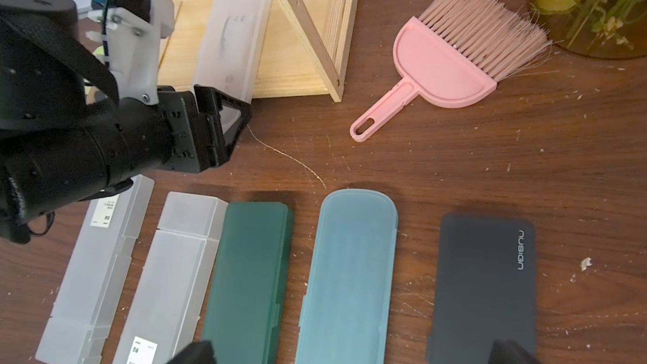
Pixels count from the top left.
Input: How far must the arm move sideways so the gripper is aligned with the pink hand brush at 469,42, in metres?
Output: 0.135 right
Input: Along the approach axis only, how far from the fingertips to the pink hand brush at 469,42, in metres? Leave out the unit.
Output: 0.280
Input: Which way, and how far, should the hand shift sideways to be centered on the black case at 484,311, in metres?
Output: 0.108 right
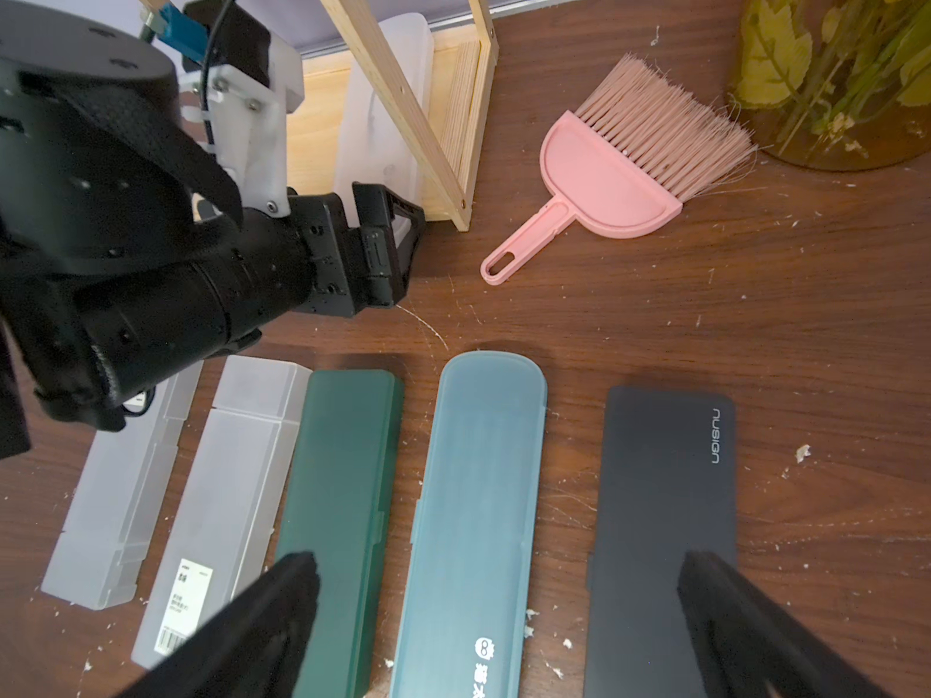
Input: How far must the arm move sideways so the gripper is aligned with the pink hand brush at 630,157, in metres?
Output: 0.112 right
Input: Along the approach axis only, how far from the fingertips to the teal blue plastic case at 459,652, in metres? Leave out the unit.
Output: 0.069
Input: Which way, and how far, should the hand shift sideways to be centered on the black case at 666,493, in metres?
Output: 0.100 right
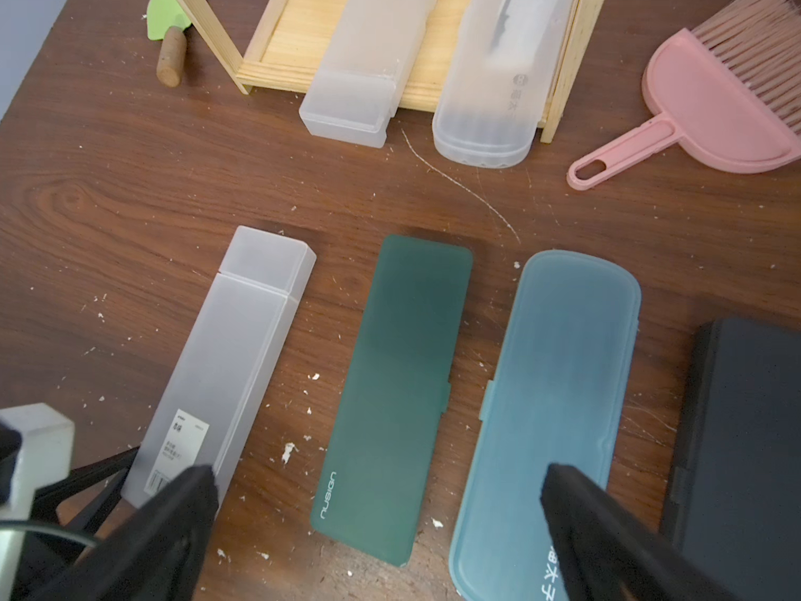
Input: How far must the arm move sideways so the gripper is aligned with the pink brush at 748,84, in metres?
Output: 0.288 right
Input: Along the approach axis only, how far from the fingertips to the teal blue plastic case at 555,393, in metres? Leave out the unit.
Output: 0.118
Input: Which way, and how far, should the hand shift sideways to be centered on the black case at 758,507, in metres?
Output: 0.212 right
